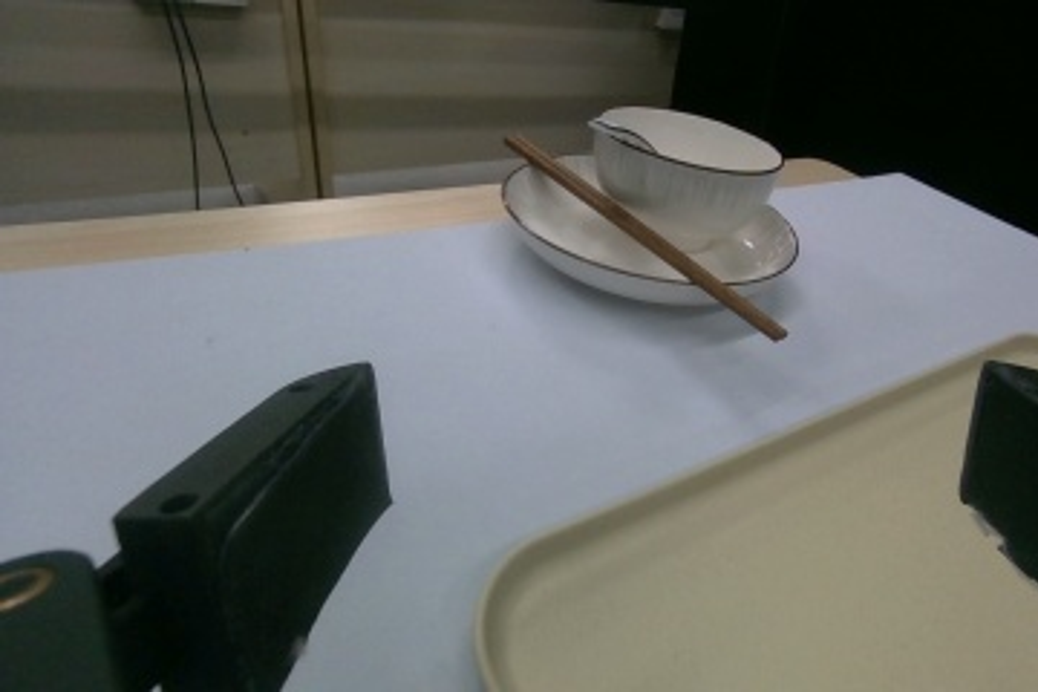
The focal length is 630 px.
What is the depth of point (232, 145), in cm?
125.2
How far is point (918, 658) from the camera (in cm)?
19.7
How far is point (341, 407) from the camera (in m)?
0.079
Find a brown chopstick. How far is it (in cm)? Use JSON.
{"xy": [601, 203], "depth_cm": 35.6}
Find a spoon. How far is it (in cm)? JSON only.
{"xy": [630, 139], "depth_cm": 32.9}
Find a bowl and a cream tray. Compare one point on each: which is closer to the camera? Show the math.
Bowl: pixel (684, 168), depth ≈ 32.9 cm
Cream tray: pixel (803, 569), depth ≈ 21.7 cm
Comparison: 21.7 < 32.9
Closer: cream tray
